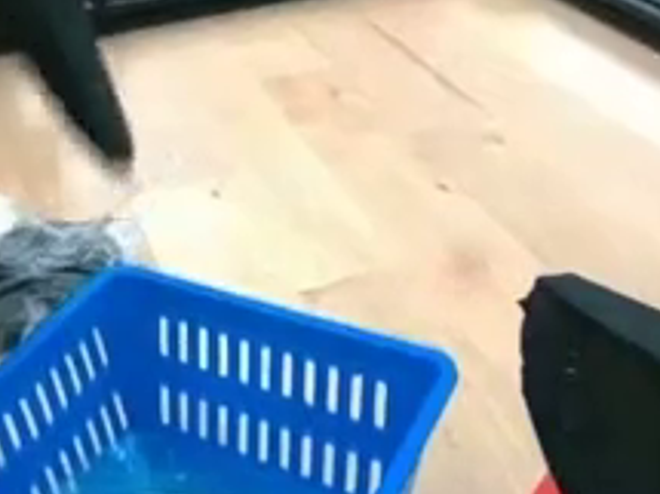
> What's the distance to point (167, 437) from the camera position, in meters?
Roughly 0.299 m from the viewpoint.
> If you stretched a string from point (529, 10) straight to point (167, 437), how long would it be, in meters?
It's about 0.435 m.
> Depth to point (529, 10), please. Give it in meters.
It's about 0.643 m away.
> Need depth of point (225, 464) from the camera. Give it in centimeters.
It's roughly 29.5 cm from the lens.
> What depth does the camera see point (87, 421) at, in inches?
11.2 in or so.
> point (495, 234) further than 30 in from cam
no
